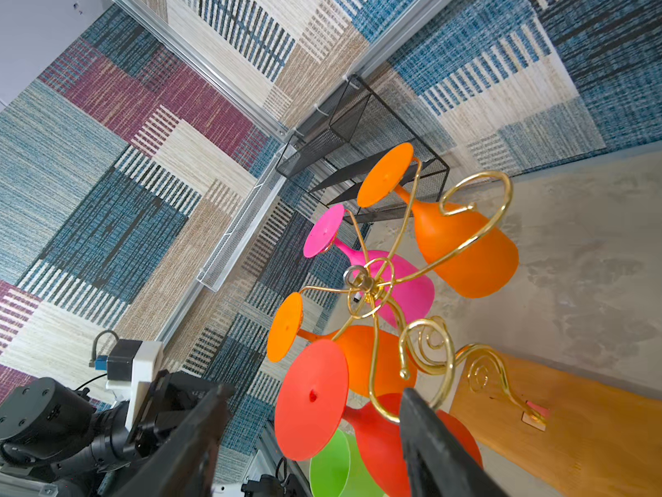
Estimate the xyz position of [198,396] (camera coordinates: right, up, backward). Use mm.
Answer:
(-167, -173, -340)

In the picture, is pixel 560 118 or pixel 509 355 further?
pixel 560 118

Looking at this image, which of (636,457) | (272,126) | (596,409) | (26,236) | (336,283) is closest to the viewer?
(636,457)

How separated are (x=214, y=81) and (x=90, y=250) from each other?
0.545m

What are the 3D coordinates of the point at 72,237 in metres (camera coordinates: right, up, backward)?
(-0.620, 0.024, -0.624)

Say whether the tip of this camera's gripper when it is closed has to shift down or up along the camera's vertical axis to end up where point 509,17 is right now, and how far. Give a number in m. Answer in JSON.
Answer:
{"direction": "up", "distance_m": 0.366}

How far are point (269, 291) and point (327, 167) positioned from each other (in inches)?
16.65

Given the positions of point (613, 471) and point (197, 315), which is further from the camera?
point (197, 315)

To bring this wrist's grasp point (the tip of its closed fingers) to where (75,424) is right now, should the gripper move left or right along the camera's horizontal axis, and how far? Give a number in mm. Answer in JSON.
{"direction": "left", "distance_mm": 271}

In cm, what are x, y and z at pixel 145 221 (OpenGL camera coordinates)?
(-49.2, 6.7, -70.5)

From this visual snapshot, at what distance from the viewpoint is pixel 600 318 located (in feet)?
1.283

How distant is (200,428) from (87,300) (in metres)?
0.794

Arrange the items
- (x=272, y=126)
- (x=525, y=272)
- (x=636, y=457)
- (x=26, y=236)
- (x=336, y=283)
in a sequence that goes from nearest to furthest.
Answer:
(x=636, y=457) < (x=525, y=272) < (x=26, y=236) < (x=272, y=126) < (x=336, y=283)

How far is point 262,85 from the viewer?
0.757 meters

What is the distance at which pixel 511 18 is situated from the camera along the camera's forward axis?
425mm

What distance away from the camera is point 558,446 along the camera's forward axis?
1.119 ft

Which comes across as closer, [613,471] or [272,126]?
[613,471]

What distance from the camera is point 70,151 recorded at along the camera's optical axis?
2.055 ft

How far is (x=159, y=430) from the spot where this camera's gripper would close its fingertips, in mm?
297

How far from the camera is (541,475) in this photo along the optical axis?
1.114 feet

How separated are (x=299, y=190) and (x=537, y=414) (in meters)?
0.774

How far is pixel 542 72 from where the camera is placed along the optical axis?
1.525 feet

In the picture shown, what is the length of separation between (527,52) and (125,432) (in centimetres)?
73.4

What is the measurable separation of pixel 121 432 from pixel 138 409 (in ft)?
0.101

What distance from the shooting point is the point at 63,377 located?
609mm

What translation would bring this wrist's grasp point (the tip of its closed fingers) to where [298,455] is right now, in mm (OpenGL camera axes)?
(-14, -73, -83)

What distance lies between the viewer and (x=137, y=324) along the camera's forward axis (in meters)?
0.689
